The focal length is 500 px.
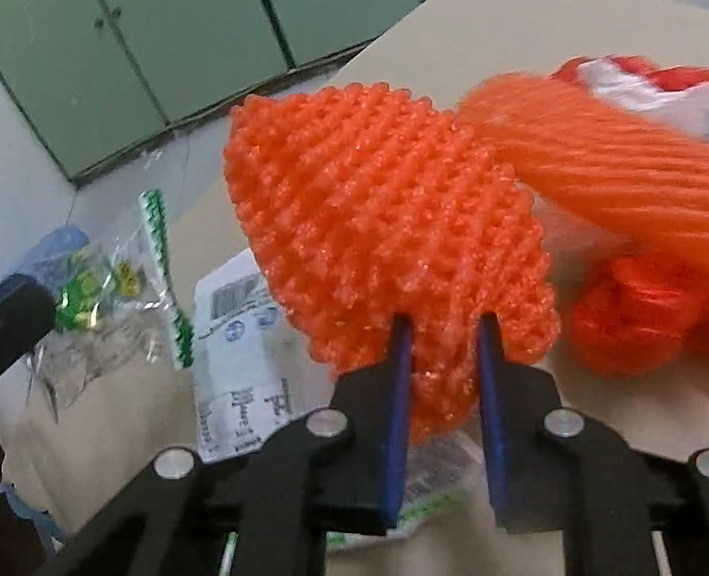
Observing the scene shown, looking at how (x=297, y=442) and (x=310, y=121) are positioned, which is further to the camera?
(x=310, y=121)

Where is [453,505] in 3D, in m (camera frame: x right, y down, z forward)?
(0.034, 0.084, 0.174)

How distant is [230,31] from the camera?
1259mm

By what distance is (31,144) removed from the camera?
132.9 centimetres

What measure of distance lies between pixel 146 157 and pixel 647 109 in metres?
1.58

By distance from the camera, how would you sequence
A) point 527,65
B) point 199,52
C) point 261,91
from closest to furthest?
point 527,65
point 199,52
point 261,91

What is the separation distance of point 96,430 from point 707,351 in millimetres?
309

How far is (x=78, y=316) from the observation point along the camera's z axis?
14.7 centimetres

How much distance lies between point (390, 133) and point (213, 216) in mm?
215

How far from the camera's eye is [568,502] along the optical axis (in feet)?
0.23

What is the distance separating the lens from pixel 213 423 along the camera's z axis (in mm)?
224

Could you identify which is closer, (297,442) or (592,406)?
(297,442)

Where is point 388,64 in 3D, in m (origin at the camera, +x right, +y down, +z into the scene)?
(0.023, -0.180, 0.372)

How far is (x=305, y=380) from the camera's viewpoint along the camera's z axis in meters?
0.21

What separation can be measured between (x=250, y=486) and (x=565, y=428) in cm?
5.4

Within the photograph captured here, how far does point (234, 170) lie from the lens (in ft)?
0.49

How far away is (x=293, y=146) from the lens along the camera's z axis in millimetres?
137

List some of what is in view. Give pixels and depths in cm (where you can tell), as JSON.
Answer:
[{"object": "knobbly foam net", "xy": [394, 230]}, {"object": "long foam net", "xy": [636, 182]}, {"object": "white packet", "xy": [236, 327], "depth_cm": 24.9}]
